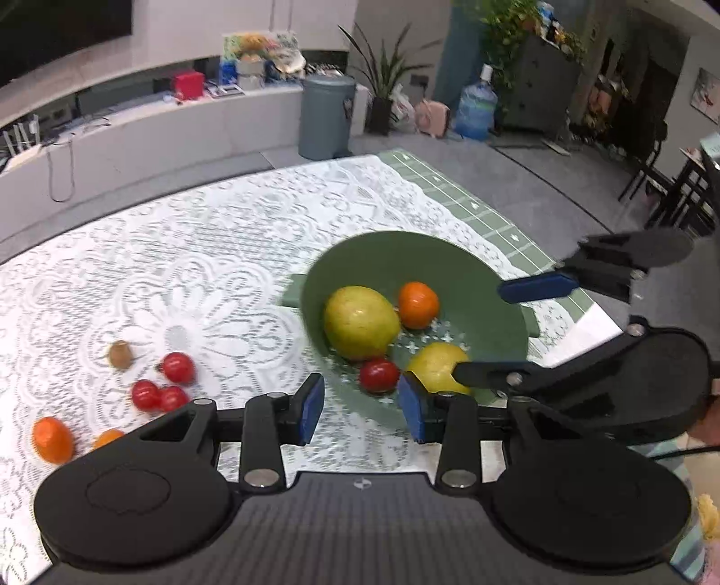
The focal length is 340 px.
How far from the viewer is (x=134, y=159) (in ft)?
3.73

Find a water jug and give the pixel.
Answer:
(477, 108)

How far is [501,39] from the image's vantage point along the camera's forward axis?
1.77 meters

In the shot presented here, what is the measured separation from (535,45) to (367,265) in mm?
2802

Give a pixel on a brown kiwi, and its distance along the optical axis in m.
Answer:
[120,354], 0.258 m

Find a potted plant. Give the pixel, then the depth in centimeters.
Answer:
(383, 86), 167.1 centimeters

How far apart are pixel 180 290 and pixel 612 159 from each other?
4.99 meters

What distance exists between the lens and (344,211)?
1.609ft

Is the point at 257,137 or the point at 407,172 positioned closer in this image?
the point at 407,172

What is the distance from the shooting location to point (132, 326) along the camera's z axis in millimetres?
301

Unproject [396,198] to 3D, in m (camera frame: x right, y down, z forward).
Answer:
(0.058, -0.171, 0.542)

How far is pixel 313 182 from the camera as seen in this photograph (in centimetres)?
54.0

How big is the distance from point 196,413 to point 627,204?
10.393 ft

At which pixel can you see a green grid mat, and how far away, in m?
[473, 203], 0.578 m

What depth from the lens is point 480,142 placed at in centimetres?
211.9

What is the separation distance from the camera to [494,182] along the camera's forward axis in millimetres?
1670

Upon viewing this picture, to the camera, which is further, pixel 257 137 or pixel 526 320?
pixel 257 137

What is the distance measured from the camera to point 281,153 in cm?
152.3

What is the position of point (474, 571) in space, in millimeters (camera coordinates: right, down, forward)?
(17, 41, 36)

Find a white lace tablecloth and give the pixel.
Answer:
(203, 252)

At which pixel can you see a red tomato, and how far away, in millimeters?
(379, 375), 281 millimeters

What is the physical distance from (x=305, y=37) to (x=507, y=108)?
65.09 inches

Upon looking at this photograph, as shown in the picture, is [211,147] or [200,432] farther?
[211,147]
